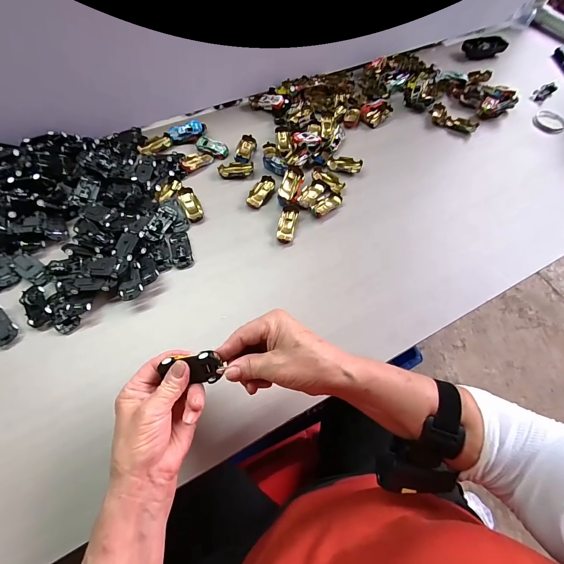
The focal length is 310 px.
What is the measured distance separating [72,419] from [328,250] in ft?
1.326

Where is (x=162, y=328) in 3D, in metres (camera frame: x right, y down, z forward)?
(-0.165, 0.064, 0.422)

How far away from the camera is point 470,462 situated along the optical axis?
0.882 feet

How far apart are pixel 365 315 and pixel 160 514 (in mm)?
316

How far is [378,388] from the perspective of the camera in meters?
0.272

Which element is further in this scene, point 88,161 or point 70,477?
point 88,161

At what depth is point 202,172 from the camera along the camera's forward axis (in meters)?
0.552

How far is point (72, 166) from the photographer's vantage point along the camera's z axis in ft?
1.613

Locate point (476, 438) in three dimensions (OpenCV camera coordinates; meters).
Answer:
(0.169, 0.135, 0.265)

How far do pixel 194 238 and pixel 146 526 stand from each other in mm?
356

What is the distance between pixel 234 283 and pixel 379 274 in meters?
0.218

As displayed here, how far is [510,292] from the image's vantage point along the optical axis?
1242 mm

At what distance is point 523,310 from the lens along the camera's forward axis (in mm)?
1205

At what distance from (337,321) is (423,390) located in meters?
0.160

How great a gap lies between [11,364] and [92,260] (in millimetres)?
158

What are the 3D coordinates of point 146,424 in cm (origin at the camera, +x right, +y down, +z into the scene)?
(-11.6, 12.2, 26.3)

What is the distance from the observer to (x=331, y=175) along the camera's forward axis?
1.814 feet

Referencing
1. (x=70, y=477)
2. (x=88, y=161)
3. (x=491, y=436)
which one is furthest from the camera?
(x=88, y=161)

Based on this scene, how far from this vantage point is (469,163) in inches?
22.91

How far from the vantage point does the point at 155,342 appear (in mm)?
411

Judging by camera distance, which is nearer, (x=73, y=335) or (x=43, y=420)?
(x=43, y=420)

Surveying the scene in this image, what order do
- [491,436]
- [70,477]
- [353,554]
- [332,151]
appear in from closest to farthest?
1. [353,554]
2. [491,436]
3. [70,477]
4. [332,151]

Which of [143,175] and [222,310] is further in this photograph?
[143,175]
